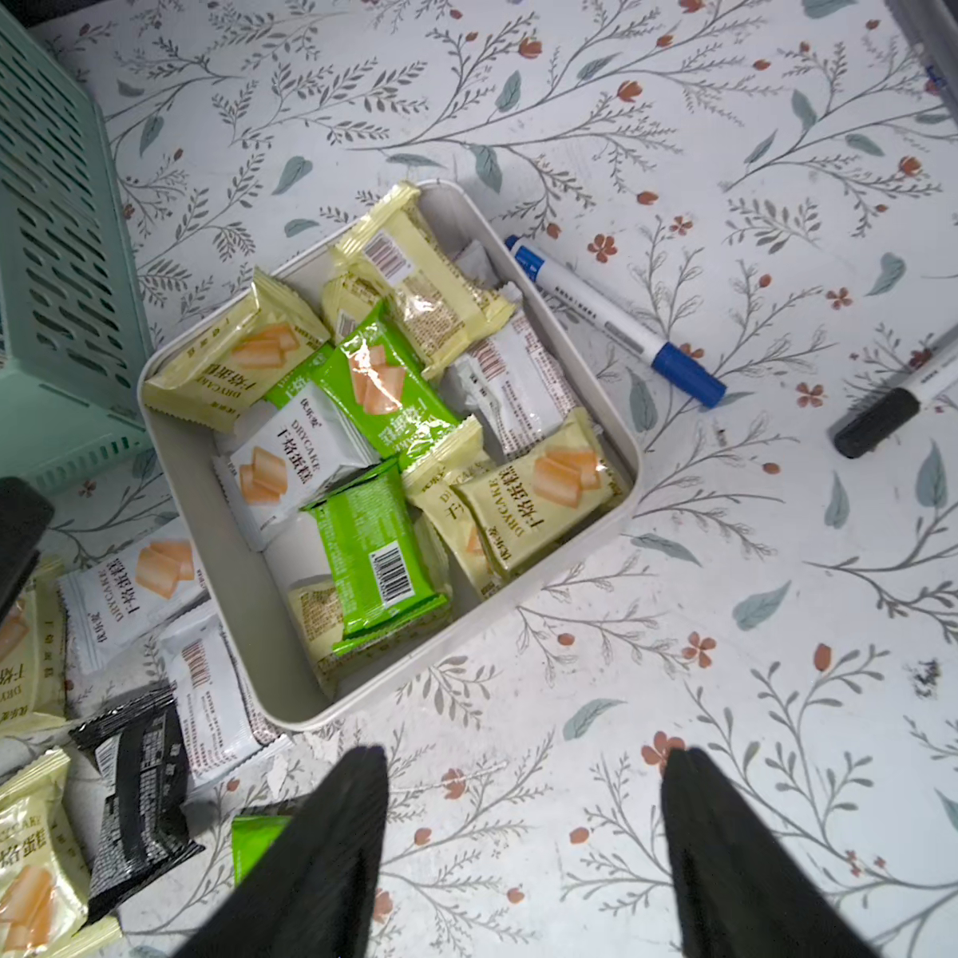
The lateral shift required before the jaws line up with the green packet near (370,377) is 3.2 inches left.
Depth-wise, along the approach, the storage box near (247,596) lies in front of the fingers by 5.4 inches.
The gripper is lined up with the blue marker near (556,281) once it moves 0.4 inches right and 1.7 inches up.
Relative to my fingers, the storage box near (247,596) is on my left.
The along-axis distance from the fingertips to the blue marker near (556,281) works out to 9.6 inches.
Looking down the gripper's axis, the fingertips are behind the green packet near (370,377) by 7.6 inches.
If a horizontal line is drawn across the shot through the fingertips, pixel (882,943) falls below it.
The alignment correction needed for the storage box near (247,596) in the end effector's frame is 5.3 inches left and 2.9 inches down.
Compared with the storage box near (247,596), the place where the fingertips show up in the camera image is lower.
